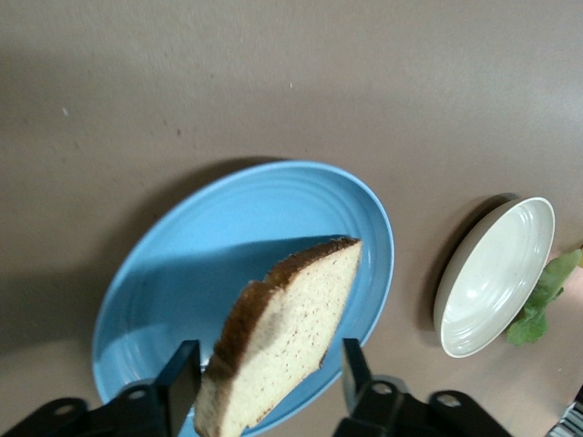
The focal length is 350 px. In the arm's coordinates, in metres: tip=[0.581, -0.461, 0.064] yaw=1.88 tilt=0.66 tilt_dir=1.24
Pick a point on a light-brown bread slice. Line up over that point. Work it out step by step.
Light-brown bread slice: at (280, 327)
Going straight down, the gripper lands at: (265, 346)
Error right in the picture ≈ 0.011 m
Error up in the picture ≈ 0.004 m
Picture right, in the arm's axes = (cos(yaw), sin(yaw)) = (cos(1.88), sin(1.88)) = (-0.304, 0.953)
Picture up, in the arm's axes = (-sin(yaw), cos(yaw)) = (-0.953, -0.304)
Move = error right × picture right + error up × picture up = 0.011 × (-0.304, 0.953) + 0.004 × (-0.953, -0.304) = (-0.007, 0.009) m
Target = tip + move = (0.581, -0.461) + (-0.007, 0.009) = (0.574, -0.452) m
Distance to move = √((-0.007)² + 0.009²) = 0.011 m
Already lined up (within 0.02 m)? 0.011 < 0.02, so yes
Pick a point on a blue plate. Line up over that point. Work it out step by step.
Blue plate: at (173, 293)
Going straight down, the gripper lands at: (265, 346)
Error right in the picture ≈ -0.028 m
Error up in the picture ≈ 0.007 m
Picture right, in the arm's axes = (cos(yaw), sin(yaw)) = (cos(1.88), sin(1.88)) = (-0.304, 0.953)
Picture up, in the arm's axes = (-sin(yaw), cos(yaw)) = (-0.953, -0.304)
Move = error right × picture right + error up × picture up = -0.028 × (-0.304, 0.953) + 0.007 × (-0.953, -0.304) = (0.002, -0.029) m
Target = tip + move = (0.581, -0.461) + (0.002, -0.029) = (0.583, -0.490) m
Distance to move = √(0.002² + (-0.029)²) = 0.029 m
Already lined up (within 0.02 m)? 0.029 ≥ 0.02, so no
